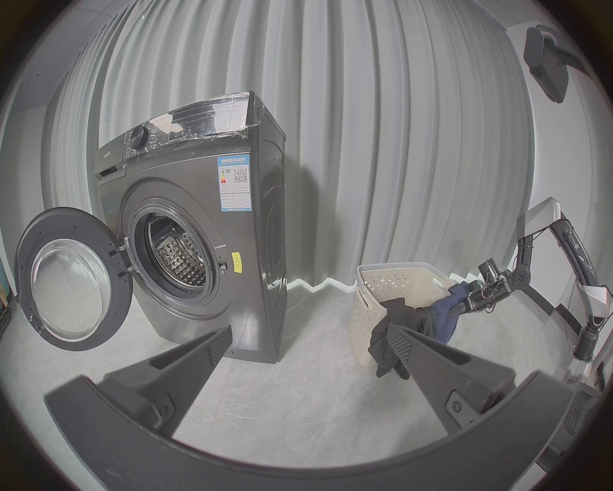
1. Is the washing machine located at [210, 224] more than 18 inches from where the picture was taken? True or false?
False.
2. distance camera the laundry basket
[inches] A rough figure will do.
The depth is 26 inches.
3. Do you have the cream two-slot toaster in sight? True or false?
False.
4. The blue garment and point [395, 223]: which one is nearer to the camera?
It looks like the blue garment is nearer.
